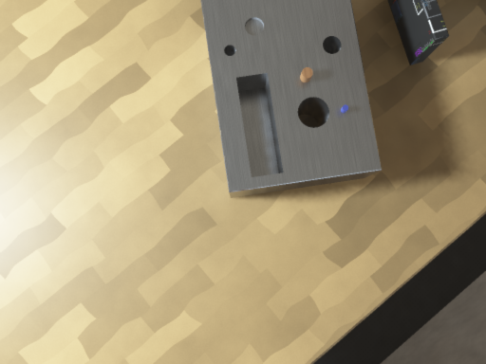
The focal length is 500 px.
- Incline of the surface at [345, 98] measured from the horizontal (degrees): 0
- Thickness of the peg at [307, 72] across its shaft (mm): 8
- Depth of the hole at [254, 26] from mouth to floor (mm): 3
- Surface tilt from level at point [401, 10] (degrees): 90
